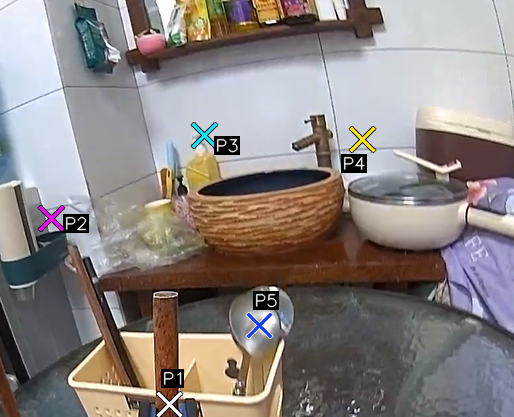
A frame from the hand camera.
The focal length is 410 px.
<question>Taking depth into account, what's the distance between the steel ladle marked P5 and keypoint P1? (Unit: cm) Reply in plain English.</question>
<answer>My estimate is 16.1cm.</answer>
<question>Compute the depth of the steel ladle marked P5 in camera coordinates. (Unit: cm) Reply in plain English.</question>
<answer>26.1cm.</answer>
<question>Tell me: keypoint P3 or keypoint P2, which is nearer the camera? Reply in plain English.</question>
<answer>Keypoint P2 sits closer.</answer>
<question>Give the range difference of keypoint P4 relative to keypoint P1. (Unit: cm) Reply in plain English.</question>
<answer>Just about 107.6cm.</answer>
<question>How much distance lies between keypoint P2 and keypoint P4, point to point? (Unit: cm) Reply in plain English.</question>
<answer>About 90.3cm apart.</answer>
